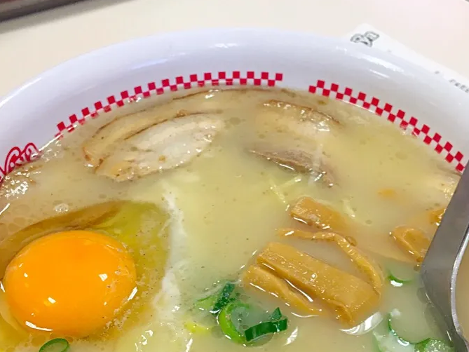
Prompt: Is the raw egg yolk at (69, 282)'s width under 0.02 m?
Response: no

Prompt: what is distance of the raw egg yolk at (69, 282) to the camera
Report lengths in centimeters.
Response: 26.9 cm

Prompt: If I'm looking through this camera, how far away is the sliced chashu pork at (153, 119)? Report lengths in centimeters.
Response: 31.5 cm

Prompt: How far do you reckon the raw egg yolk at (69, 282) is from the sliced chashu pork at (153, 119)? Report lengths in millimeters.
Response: 79 mm

